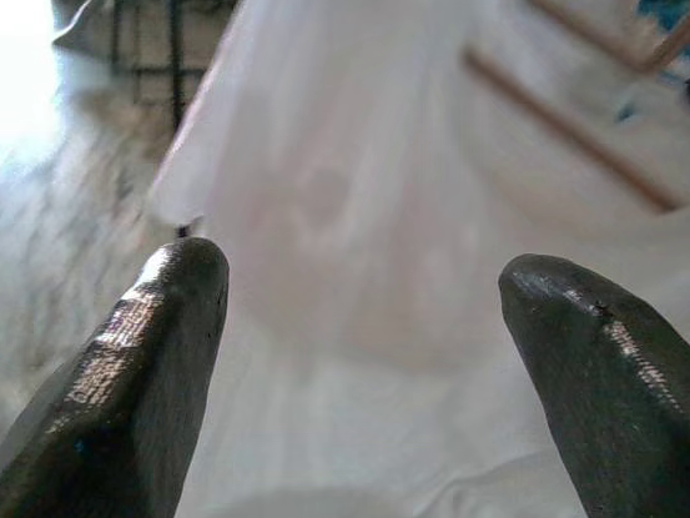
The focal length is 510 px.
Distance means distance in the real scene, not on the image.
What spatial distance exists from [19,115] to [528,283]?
124.6cm

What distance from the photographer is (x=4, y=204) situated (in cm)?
90.4

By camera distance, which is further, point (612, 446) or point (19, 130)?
point (19, 130)

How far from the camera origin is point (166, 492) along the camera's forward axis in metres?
0.07

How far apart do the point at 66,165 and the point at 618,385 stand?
1130 mm

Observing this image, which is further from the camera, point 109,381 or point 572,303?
point 572,303

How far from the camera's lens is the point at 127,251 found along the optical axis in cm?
92.1

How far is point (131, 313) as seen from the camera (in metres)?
0.07

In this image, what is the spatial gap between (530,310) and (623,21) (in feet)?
1.11

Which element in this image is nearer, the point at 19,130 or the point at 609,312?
the point at 609,312

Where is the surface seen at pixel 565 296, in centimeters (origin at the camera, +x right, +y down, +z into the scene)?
(3.6, 0.6, 8.2)

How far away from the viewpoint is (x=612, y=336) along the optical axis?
0.07 metres

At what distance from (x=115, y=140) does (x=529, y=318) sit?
1165 mm

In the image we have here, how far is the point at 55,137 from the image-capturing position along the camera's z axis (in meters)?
1.04

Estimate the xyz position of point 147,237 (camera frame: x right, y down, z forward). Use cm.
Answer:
(-37.8, -4.1, 95.1)

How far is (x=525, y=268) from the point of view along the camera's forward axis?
95mm

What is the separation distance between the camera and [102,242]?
91.7 cm

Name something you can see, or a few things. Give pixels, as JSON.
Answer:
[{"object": "white cloth", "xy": [408, 220]}]
